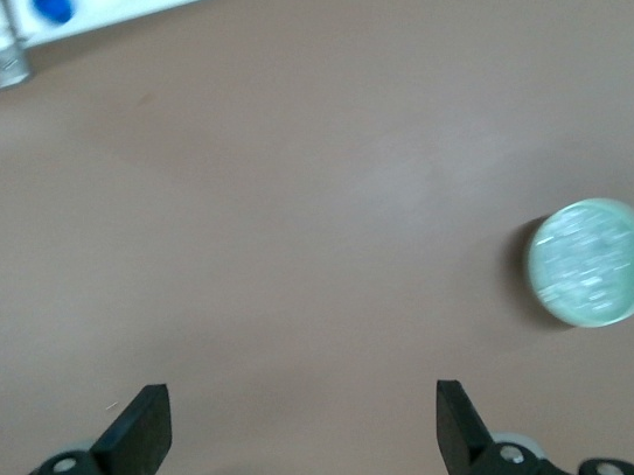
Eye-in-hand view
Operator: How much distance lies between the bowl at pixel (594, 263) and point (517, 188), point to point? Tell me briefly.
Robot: About 0.118 meters apart.
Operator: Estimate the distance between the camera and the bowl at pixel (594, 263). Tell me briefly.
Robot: Somewhere near 0.489 meters.
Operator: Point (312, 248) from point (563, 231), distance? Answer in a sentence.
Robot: The distance is about 0.279 meters.
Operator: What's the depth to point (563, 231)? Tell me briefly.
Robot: 0.485 meters.
